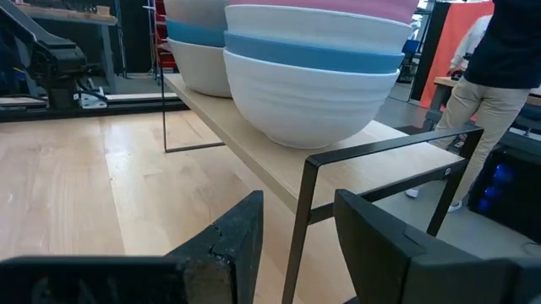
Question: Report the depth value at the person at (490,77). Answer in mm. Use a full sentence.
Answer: From the viewpoint of this photo, the person at (490,77) is 1563 mm away.

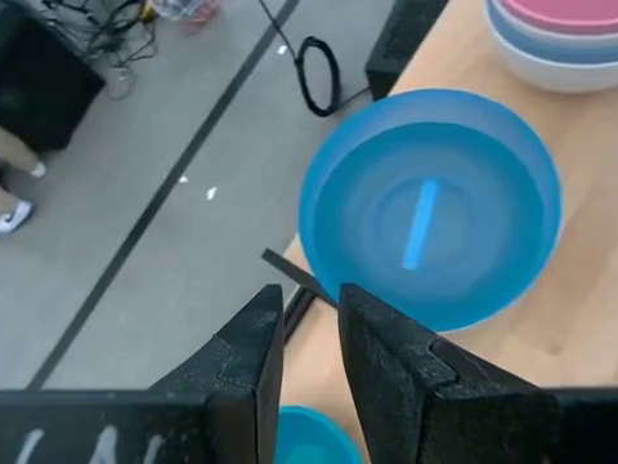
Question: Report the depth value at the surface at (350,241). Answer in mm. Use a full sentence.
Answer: From the viewpoint of this photo, the surface at (350,241) is 327 mm away.

